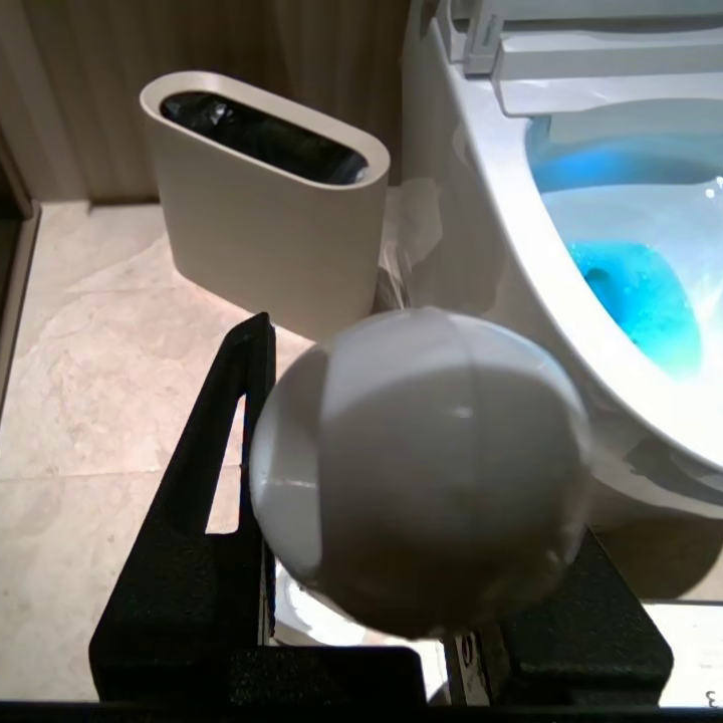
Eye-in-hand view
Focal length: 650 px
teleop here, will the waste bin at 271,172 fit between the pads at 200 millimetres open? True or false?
False.
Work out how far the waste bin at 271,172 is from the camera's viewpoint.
717 millimetres.
